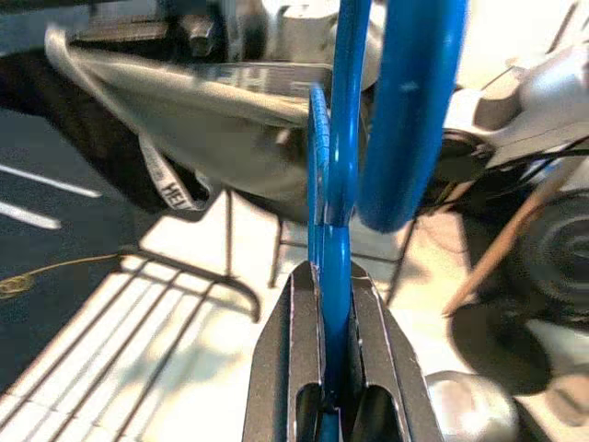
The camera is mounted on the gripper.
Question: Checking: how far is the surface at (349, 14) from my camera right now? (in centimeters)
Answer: about 10.4 cm

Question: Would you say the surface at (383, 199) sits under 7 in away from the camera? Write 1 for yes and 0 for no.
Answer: 1

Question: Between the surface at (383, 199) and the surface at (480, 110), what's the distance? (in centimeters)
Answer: about 27.5 cm

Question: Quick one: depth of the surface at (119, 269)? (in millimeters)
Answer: about 973 mm

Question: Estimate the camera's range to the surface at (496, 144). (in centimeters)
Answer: about 29.8 cm

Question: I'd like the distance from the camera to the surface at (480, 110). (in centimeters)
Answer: about 29.7 cm

